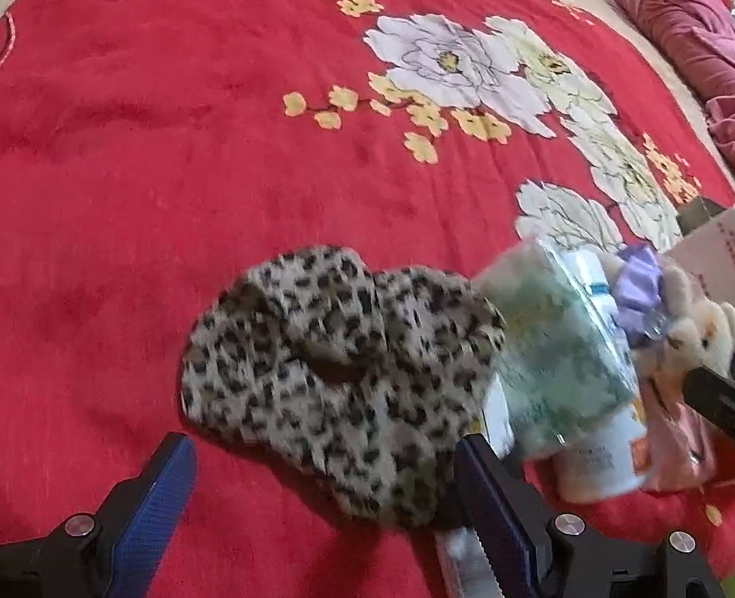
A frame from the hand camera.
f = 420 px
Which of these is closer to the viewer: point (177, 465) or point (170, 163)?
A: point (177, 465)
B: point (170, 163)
A
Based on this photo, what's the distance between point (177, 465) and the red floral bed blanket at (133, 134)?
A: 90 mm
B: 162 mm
B
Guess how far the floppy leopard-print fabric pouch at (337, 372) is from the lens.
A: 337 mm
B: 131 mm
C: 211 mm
B
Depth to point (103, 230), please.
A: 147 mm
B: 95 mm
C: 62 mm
A
